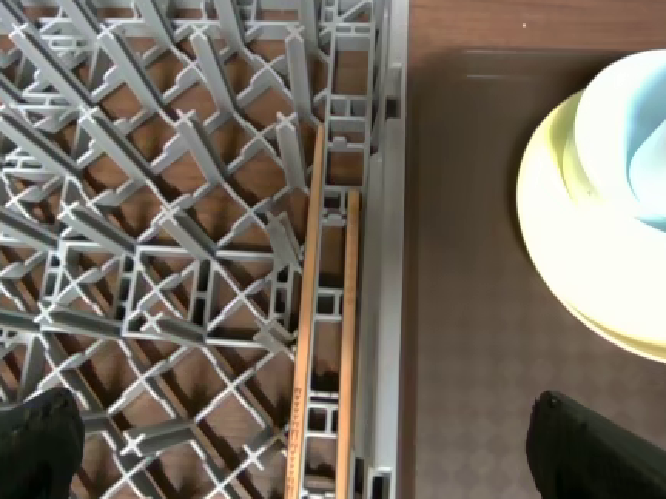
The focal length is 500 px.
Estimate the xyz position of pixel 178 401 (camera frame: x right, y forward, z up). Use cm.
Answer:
(-9.6, 30.4, -9.4)

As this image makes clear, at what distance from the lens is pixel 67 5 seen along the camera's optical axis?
12.64 inches

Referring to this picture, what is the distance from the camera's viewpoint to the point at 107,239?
0.924 ft

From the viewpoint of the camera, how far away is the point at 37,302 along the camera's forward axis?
0.310m

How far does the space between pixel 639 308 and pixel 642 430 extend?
70 mm

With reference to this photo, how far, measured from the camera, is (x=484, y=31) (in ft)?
1.229

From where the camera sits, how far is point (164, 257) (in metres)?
0.319

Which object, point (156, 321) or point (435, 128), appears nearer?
point (156, 321)

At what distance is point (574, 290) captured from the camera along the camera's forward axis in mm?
316

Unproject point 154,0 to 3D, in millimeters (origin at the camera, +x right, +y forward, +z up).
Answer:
(-123, 333, 172)

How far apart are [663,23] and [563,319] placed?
0.235 meters

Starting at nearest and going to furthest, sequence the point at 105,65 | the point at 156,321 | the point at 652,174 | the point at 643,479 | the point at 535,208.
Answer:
the point at 643,479 < the point at 156,321 < the point at 652,174 < the point at 535,208 < the point at 105,65

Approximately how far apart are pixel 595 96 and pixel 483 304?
0.460 feet

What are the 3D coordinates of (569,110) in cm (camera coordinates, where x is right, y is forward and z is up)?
(15.6, 34.1, 9.3)

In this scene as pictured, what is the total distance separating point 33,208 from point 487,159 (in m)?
0.315

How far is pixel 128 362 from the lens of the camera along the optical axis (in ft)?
1.015

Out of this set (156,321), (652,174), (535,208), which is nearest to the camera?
(156,321)

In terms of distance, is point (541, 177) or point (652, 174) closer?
point (652, 174)

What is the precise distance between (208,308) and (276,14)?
8.95 inches

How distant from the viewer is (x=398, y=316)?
8.69 inches

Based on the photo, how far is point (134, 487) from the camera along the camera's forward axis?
0.277m

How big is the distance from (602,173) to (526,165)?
0.157 ft

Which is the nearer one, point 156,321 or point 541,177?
point 156,321
